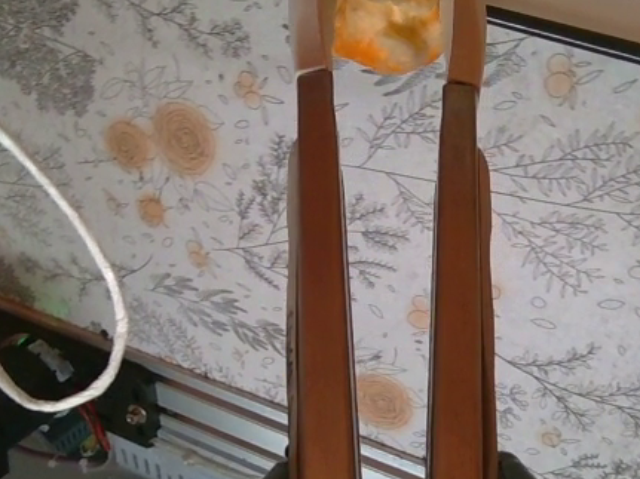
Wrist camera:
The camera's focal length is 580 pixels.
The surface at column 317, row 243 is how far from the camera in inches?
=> 3.4 in
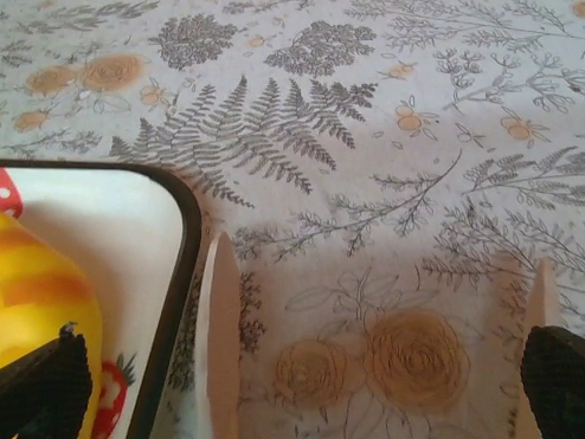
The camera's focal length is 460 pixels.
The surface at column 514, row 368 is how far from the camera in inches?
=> 6.8 in
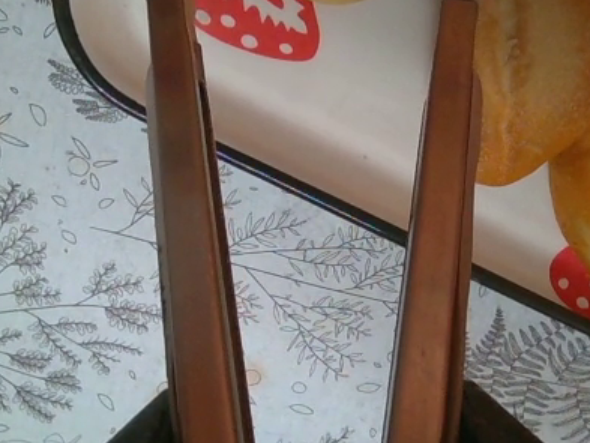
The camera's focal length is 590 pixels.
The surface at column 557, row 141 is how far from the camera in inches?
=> 7.8 in
